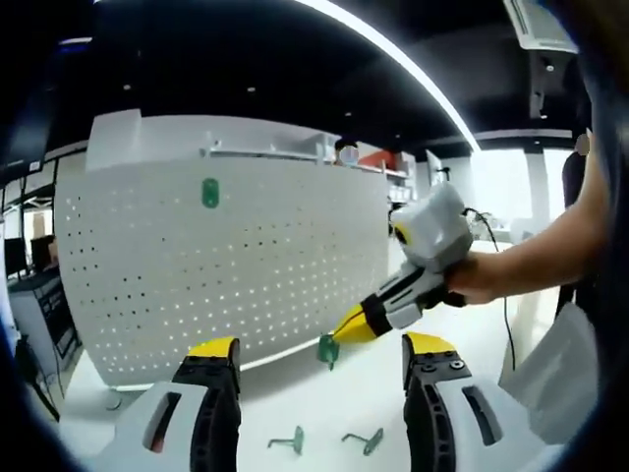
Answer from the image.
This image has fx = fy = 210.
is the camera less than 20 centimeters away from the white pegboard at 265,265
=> no
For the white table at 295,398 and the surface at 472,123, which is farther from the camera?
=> The surface at 472,123 is deeper.
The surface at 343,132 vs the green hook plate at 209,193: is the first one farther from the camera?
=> yes
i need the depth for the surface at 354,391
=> About 26.3 centimeters.
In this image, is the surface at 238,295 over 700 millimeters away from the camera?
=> no
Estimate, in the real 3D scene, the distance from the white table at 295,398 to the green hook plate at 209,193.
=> It comes to 34.0 centimeters.
